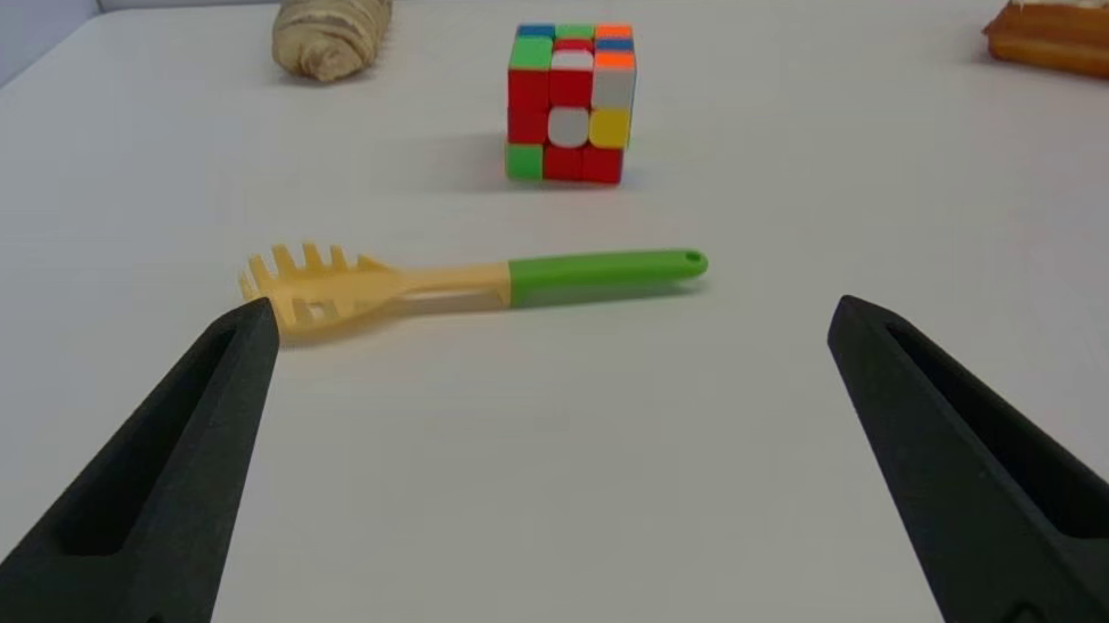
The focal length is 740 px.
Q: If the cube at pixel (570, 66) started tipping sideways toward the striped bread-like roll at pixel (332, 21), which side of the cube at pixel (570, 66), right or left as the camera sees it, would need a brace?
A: left
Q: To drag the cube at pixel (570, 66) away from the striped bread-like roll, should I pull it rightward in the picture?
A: yes
